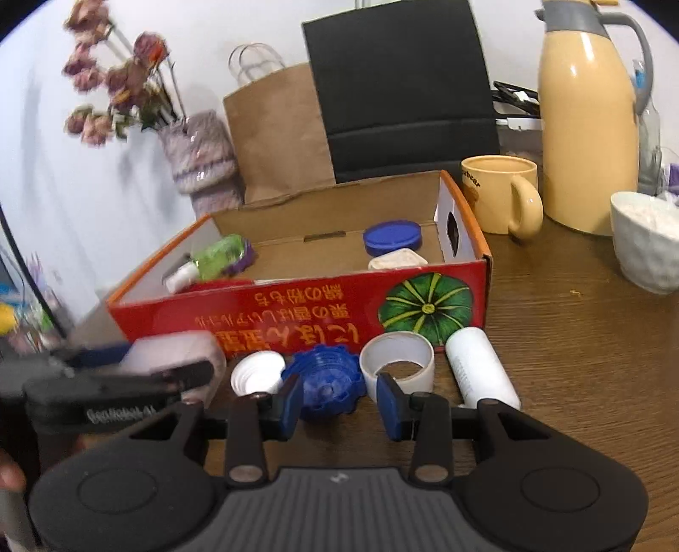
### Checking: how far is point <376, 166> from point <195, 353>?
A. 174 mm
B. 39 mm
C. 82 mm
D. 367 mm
D. 367 mm

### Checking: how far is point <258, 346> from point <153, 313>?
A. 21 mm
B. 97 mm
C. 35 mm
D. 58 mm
B. 97 mm

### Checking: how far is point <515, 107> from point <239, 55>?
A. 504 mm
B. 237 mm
A. 504 mm

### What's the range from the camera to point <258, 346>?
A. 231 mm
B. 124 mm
A. 231 mm

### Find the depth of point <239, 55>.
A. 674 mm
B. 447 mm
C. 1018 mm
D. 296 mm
B. 447 mm

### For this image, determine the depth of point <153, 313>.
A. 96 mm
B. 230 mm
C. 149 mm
B. 230 mm

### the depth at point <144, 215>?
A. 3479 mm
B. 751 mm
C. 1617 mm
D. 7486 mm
B. 751 mm

